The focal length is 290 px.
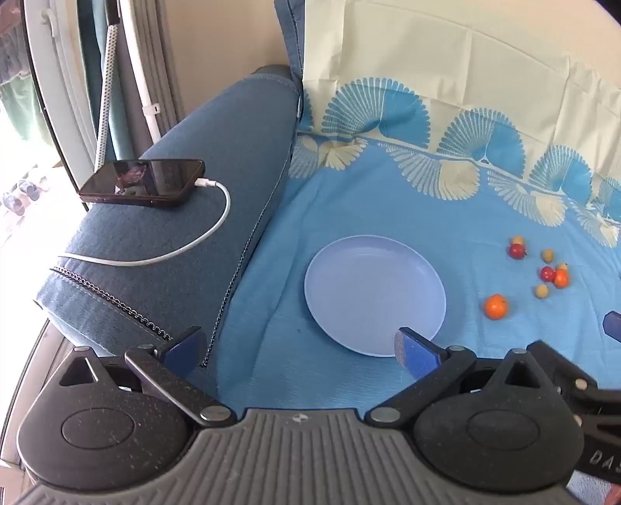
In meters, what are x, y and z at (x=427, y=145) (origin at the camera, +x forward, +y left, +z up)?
(0.604, -0.297, 0.271)

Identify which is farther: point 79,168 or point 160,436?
point 79,168

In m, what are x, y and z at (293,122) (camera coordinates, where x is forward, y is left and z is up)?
(0.581, 0.022, 0.300)

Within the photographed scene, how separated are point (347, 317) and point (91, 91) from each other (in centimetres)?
87.5

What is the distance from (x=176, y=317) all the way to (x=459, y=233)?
483 mm

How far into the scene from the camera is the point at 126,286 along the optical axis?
0.21 meters

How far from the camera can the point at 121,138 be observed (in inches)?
25.12

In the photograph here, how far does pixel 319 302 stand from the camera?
1.216 feet

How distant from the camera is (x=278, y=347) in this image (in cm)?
33.4

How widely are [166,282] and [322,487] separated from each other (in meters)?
0.24

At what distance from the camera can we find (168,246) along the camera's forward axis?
0.25m

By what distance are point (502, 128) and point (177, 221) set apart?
747 millimetres

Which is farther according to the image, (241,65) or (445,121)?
(241,65)

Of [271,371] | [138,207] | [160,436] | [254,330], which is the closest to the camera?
[160,436]

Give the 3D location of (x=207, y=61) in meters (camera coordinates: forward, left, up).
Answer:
(0.742, 0.313, 0.649)

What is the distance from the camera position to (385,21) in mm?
463

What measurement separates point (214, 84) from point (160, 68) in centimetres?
19.9

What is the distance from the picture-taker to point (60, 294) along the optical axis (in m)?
0.19

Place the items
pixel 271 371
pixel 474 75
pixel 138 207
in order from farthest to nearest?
pixel 474 75, pixel 271 371, pixel 138 207

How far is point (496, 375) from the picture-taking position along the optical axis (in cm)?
7.0

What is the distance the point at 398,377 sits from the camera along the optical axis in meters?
0.31

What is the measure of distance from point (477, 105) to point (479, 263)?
0.41 meters

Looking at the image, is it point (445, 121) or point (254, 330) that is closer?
point (254, 330)
